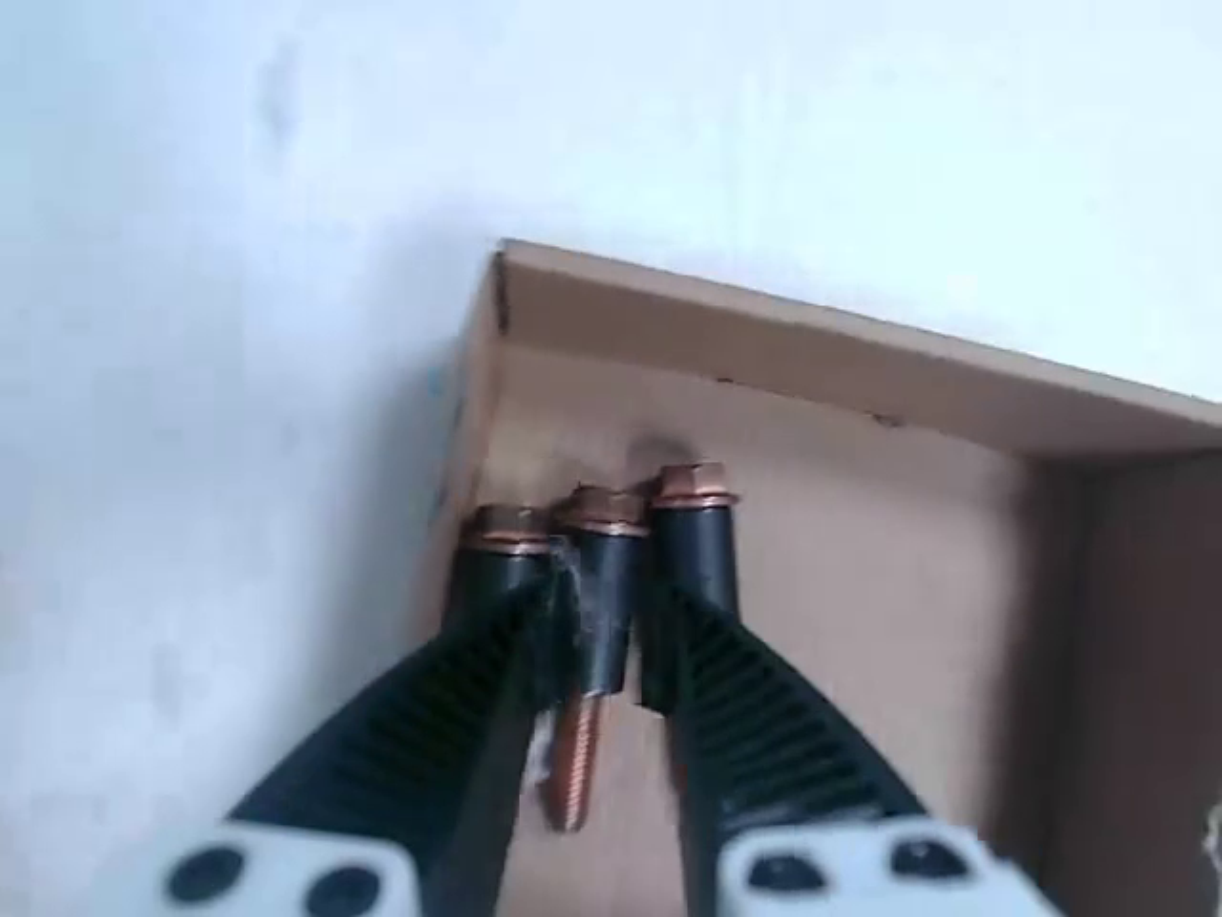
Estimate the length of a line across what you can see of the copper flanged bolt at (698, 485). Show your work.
Actual span ~ 1.4 cm
Edge pixels: (657, 485), (726, 485)
Apparent span = 726 - 657 = 69 px
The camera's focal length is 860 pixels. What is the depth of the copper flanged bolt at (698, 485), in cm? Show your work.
Distance from the camera = focal length * actual span / apparent span = 860 * 1.4 / 69 = 17.4 cm
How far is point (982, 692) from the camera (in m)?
0.199
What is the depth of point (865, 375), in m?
0.172
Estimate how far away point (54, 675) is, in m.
0.177
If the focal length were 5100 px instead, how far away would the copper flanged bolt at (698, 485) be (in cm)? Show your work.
Distance from the camera = focal length * actual span / apparent span = 5100 * 1.4 / 69 = 103.5 cm
